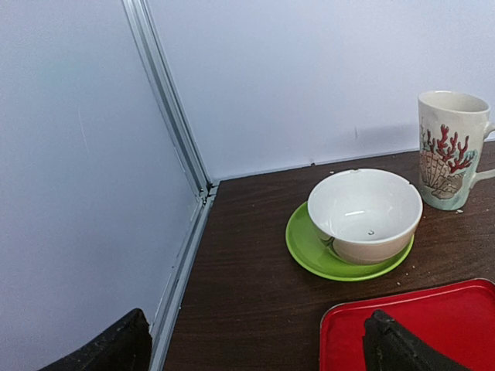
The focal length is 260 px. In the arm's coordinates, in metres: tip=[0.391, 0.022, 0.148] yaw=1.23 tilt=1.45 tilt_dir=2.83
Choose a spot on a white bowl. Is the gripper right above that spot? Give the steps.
White bowl: at (368, 209)
Spot straight below the gripper: below the picture
Gap right in the picture: about 0.110 m
Gap up in the picture: about 0.183 m
Picture right, in the arm's axes = (cos(yaw), sin(yaw)) = (cos(1.23), sin(1.23)) = (0.334, 0.942)
Picture up, in the arm's axes = (-sin(yaw), cos(yaw)) = (-0.942, 0.334)
Move = gap right * picture right + gap up * picture up = 0.110 * (0.334, 0.942) + 0.183 * (-0.942, 0.334) = (-0.136, 0.165) m
New position = tip + move = (0.391, 0.022) + (-0.136, 0.165) = (0.255, 0.187) m
Distance to move = sqrt((-0.136)^2 + 0.165^2) = 0.214 m
Lined up (within 0.02 m)? 0.214 >= 0.02, so no
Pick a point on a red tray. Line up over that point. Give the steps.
Red tray: at (451, 317)
Spot straight below the gripper: below the picture
Gap right in the picture: about 0.152 m
Gap up in the picture: about 0.038 m
Picture right, in the arm's axes = (cos(yaw), sin(yaw)) = (cos(1.23), sin(1.23)) = (0.334, 0.942)
Picture up, in the arm's axes = (-sin(yaw), cos(yaw)) = (-0.942, 0.334)
Move = gap right * picture right + gap up * picture up = 0.152 * (0.334, 0.942) + 0.038 * (-0.942, 0.334) = (0.015, 0.156) m
New position = tip + move = (0.391, 0.022) + (0.015, 0.156) = (0.406, 0.178) m
Distance to move = sqrt(0.015^2 + 0.156^2) = 0.157 m
Lined up before moving (within 0.02 m)? 0.157 >= 0.02, so no
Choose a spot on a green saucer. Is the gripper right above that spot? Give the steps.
Green saucer: at (308, 250)
Spot straight below the gripper: below the picture
Gap right in the picture: about 0.030 m
Gap up in the picture: about 0.156 m
Picture right, in the arm's axes = (cos(yaw), sin(yaw)) = (cos(1.23), sin(1.23)) = (0.334, 0.942)
Picture up, in the arm's axes = (-sin(yaw), cos(yaw)) = (-0.942, 0.334)
Move = gap right * picture right + gap up * picture up = 0.030 * (0.334, 0.942) + 0.156 * (-0.942, 0.334) = (-0.137, 0.080) m
New position = tip + move = (0.391, 0.022) + (-0.137, 0.080) = (0.254, 0.102) m
Distance to move = sqrt((-0.137)^2 + 0.080^2) = 0.159 m
Lined up (within 0.02 m)? 0.159 >= 0.02, so no
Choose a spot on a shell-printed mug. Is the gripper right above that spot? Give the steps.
Shell-printed mug: at (456, 127)
Spot straight below the gripper: below the picture
Gap right in the picture: about 0.215 m
Gap up in the picture: about 0.169 m
Picture right, in the arm's axes = (cos(yaw), sin(yaw)) = (cos(1.23), sin(1.23)) = (0.334, 0.942)
Picture up, in the arm's axes = (-sin(yaw), cos(yaw)) = (-0.942, 0.334)
Move = gap right * picture right + gap up * picture up = 0.215 * (0.334, 0.942) + 0.169 * (-0.942, 0.334) = (-0.087, 0.259) m
New position = tip + move = (0.391, 0.022) + (-0.087, 0.259) = (0.304, 0.281) m
Distance to move = sqrt((-0.087)^2 + 0.259^2) = 0.273 m
Lined up (within 0.02 m)? 0.273 >= 0.02, so no
